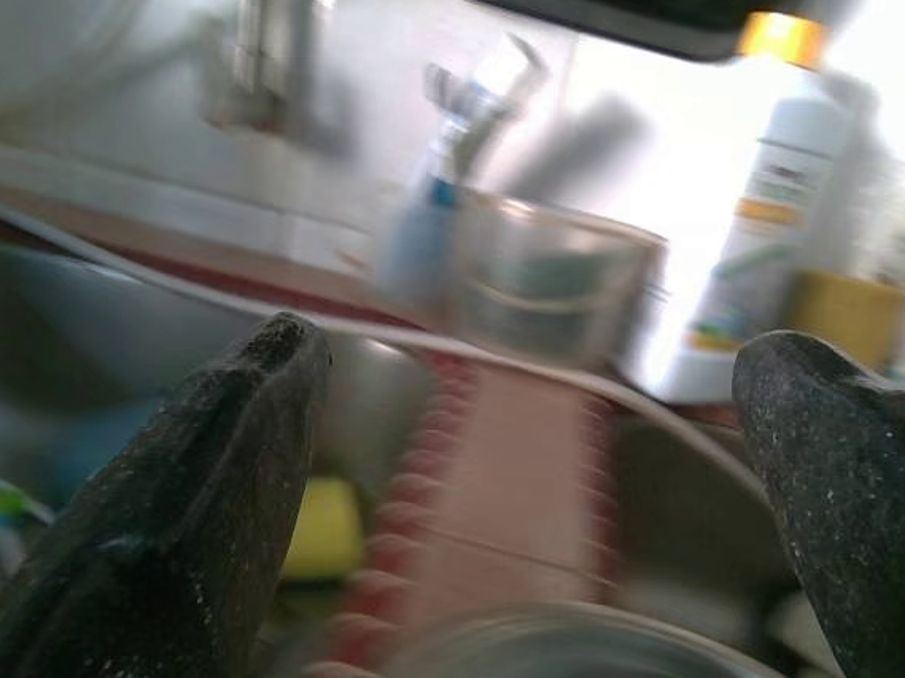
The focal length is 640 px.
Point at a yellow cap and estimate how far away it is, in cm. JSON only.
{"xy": [792, 38], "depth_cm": 35.3}
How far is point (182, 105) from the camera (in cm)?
48.1
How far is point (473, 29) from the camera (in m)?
0.443
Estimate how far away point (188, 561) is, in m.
0.058
